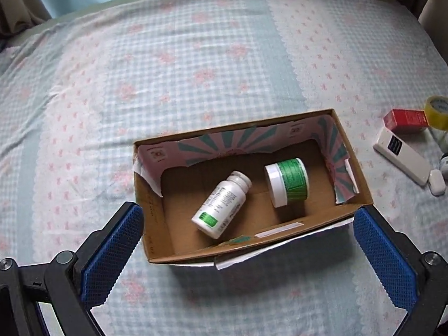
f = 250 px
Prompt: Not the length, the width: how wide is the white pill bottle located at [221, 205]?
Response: Around 4.7 centimeters across.

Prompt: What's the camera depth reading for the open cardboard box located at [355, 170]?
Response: Estimated at 33.7 centimeters.

